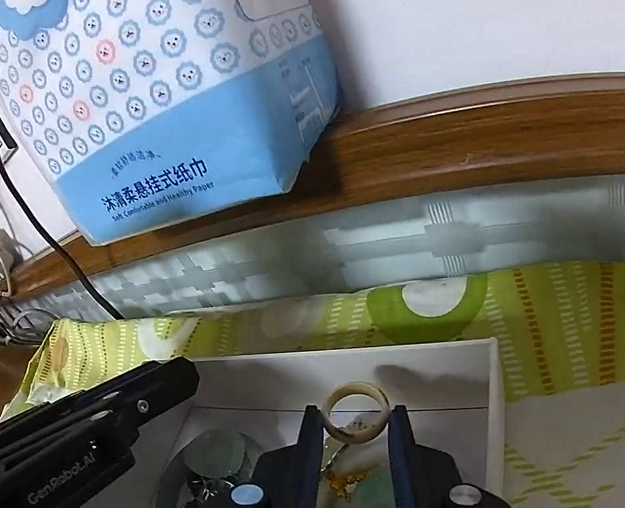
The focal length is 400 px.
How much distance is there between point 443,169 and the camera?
0.165m

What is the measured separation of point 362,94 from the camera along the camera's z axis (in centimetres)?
19.6

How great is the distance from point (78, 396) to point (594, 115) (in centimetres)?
25.3

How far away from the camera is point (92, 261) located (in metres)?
0.308

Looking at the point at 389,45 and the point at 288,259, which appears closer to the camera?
the point at 389,45

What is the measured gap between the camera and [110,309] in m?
0.299

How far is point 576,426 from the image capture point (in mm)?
121

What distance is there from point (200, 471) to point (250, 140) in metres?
0.152

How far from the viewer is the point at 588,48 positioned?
0.448ft

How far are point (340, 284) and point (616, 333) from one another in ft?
0.592

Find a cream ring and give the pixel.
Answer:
(356, 412)

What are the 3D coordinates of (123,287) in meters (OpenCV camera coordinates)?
(-0.197, 0.029, 0.385)

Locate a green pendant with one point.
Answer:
[374,497]

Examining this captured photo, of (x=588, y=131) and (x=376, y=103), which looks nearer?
(x=588, y=131)

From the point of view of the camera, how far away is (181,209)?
177mm

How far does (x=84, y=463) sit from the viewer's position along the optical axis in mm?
88

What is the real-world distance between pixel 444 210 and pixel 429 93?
2.65 inches

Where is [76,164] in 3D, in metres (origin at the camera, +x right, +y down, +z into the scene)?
(-0.121, -0.050, 0.179)

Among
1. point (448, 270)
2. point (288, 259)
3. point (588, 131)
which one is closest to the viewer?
point (588, 131)
